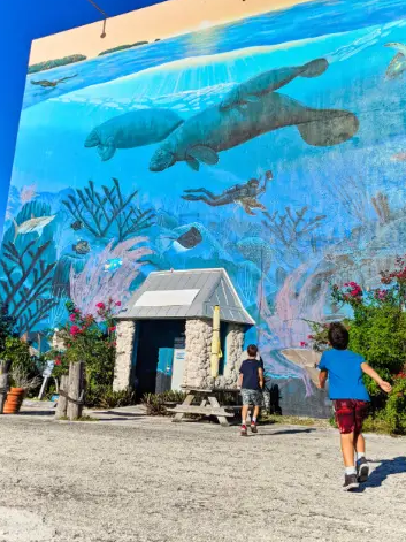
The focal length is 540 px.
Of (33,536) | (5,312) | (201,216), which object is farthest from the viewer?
(5,312)

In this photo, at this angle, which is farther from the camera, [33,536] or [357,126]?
[357,126]

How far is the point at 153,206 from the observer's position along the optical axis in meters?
20.0

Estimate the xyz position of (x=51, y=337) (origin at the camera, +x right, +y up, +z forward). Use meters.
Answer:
(-5.76, -2.52, 20.73)

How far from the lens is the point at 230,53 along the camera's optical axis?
795 inches

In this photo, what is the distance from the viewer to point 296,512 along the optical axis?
4.60m

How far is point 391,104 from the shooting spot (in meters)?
16.3

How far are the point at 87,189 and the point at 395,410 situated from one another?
1514 centimetres

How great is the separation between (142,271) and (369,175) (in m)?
8.53

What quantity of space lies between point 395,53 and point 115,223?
11.4 meters

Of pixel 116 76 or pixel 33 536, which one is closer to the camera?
pixel 33 536

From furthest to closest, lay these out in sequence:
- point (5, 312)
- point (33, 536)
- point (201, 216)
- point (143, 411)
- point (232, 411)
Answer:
point (5, 312) > point (201, 216) > point (143, 411) > point (232, 411) > point (33, 536)

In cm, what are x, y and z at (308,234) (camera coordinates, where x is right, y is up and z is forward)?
(332, 116, 1679)

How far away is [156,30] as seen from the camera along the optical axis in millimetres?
22463

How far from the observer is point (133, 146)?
70.1 ft

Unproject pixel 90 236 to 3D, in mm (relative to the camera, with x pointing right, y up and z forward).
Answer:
(-4431, 1363, 21231)

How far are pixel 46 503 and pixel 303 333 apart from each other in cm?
1220

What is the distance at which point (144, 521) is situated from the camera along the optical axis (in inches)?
163

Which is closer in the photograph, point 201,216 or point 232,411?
point 232,411

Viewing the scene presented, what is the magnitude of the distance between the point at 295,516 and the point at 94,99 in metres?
21.8

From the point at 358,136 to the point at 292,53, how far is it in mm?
4480

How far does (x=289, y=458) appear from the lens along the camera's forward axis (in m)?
7.66

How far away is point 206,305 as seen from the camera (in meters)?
16.4
